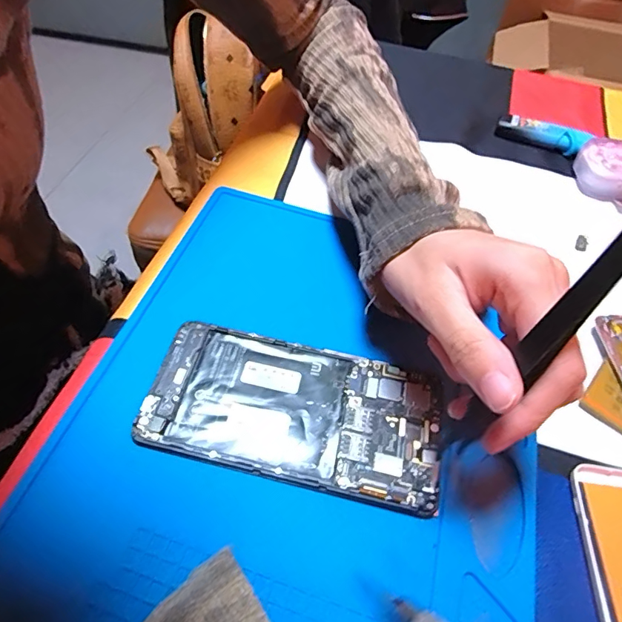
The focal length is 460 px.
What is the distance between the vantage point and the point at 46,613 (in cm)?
17.6

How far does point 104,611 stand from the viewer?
7.09 inches

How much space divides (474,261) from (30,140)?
25.3 cm

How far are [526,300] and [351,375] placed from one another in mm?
103

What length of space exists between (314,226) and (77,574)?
0.235 metres

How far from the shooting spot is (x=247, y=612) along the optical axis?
0.150 metres

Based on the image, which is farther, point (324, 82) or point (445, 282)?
point (324, 82)

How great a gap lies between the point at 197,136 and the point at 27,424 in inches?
18.42

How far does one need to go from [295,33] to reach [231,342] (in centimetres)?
23.4

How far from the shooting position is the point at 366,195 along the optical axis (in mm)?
249

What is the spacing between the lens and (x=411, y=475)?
0.216 metres

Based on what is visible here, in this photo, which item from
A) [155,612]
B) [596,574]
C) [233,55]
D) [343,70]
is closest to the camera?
[155,612]

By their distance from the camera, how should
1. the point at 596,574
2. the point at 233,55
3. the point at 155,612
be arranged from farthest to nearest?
the point at 233,55
the point at 596,574
the point at 155,612

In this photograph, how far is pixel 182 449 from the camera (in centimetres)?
21.8

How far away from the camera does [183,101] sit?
60.5cm

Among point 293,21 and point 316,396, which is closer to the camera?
point 316,396

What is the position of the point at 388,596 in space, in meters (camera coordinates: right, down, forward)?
(0.032, 0.120, 0.194)

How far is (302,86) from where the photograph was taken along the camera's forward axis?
348 millimetres

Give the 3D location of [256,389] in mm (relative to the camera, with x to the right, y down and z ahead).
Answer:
(-28, 41, 239)

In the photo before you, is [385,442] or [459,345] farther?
[385,442]

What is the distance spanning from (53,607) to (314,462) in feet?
0.394

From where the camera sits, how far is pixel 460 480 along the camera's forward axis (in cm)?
22.5

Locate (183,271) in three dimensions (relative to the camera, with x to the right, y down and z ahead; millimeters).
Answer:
(-81, -25, 290)
